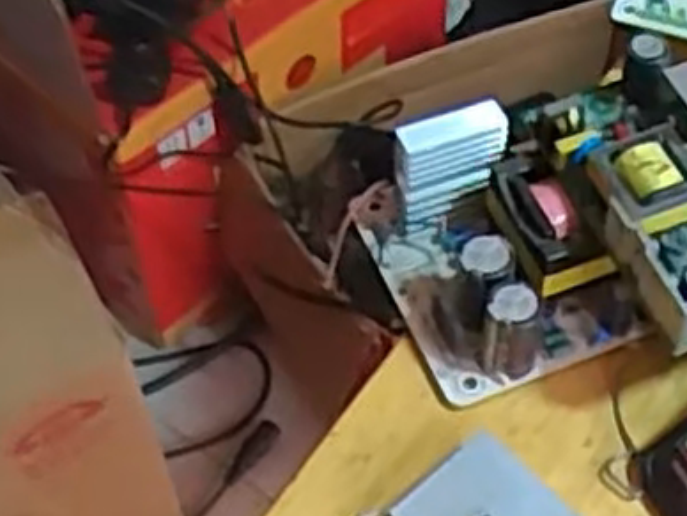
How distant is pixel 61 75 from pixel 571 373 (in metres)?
0.548

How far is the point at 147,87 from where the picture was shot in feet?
3.019

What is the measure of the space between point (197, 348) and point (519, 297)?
0.712 metres

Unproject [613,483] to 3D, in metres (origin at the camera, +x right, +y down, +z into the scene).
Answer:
(0.100, 0.083, 0.450)

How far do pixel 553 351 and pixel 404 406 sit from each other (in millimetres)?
62

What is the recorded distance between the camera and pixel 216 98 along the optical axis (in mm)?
974

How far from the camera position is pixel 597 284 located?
0.480m

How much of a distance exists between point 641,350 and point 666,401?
2.4 centimetres

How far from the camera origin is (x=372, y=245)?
1.697 feet

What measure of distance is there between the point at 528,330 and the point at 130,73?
0.531 m

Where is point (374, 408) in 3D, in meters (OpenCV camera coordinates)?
(0.013, 0.057, 0.477)

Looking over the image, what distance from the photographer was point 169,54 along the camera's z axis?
0.904 metres

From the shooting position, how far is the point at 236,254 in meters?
1.035

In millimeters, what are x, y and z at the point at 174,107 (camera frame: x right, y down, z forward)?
(-125, -115, 956)

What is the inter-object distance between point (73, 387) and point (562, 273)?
1.383 ft

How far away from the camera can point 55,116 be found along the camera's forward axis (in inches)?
37.68

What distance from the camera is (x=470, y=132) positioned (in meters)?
0.481

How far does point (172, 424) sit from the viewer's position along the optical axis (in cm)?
108.9
